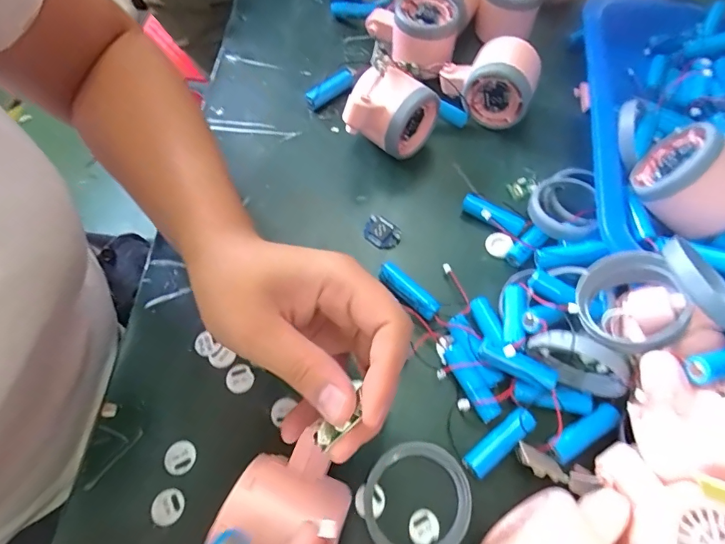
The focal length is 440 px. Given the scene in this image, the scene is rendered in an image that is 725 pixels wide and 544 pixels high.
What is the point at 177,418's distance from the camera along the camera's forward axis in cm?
27.0

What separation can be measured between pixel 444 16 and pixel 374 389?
34.9 centimetres

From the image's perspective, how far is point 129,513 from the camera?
245mm

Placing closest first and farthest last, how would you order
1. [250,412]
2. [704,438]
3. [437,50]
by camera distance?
[704,438] → [250,412] → [437,50]

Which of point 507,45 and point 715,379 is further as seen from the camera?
point 507,45

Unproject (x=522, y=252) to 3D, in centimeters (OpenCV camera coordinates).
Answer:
(11.6, -1.4, 30.7)

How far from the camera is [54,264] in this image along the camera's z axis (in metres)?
0.21

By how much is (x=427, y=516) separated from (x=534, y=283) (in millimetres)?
158

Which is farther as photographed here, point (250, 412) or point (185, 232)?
point (250, 412)

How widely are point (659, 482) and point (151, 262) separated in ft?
1.12

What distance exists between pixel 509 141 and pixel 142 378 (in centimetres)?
33.7

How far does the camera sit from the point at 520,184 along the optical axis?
34.9cm

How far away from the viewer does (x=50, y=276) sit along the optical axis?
20.6 cm

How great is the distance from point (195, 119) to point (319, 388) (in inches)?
8.03

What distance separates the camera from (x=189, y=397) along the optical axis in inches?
10.84

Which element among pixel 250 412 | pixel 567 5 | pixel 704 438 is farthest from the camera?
pixel 567 5

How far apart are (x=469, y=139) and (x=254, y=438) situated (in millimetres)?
291

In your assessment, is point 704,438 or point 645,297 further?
point 645,297

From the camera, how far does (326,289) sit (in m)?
0.19

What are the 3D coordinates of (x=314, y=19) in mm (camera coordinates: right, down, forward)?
(-49, -266, 464)

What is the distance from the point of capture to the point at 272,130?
1.251 feet

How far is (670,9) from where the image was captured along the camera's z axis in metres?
0.38

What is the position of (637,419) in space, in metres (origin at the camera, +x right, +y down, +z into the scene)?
(0.153, 0.082, 0.229)
